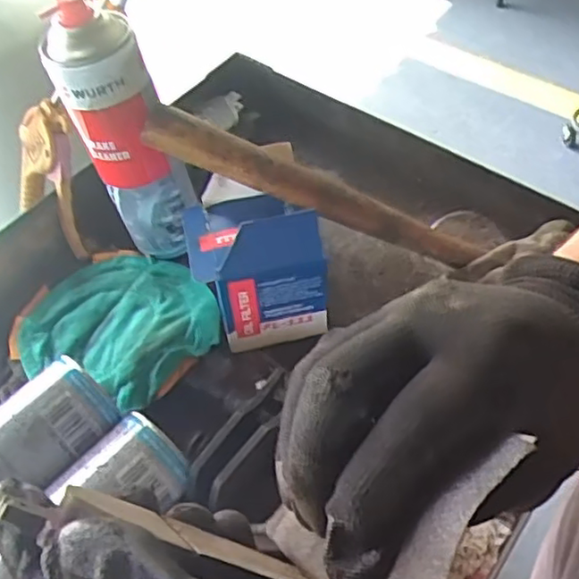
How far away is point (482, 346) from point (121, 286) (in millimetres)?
408

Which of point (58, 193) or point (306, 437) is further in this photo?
point (58, 193)

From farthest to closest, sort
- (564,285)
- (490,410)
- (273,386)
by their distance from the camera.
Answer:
(273,386) > (564,285) > (490,410)

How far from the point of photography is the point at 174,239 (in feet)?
1.86

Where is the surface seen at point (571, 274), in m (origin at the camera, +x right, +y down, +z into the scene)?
(0.110, -0.006, 0.260)

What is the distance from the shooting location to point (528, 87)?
1.94m

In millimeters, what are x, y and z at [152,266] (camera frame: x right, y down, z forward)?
(-117, -19, 569)

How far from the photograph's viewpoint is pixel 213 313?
529mm

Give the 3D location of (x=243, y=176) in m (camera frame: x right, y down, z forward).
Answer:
(-0.033, -0.081, 0.478)

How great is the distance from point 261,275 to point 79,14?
208 millimetres

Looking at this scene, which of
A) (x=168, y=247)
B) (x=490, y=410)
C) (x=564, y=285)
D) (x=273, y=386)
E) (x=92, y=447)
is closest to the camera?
(x=490, y=410)

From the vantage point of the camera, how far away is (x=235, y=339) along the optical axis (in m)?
0.51

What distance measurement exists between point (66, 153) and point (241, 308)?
0.22m

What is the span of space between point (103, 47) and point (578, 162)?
157.0 centimetres

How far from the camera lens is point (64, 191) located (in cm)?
57.6

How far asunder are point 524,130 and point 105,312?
155.7cm

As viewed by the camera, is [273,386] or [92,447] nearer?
[92,447]

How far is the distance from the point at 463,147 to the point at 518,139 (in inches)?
5.75

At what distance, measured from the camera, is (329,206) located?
0.50 metres

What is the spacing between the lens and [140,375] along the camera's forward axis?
486 mm

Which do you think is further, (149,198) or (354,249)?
(354,249)

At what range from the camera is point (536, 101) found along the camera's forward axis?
189.1cm

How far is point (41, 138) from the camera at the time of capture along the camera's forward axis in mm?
570
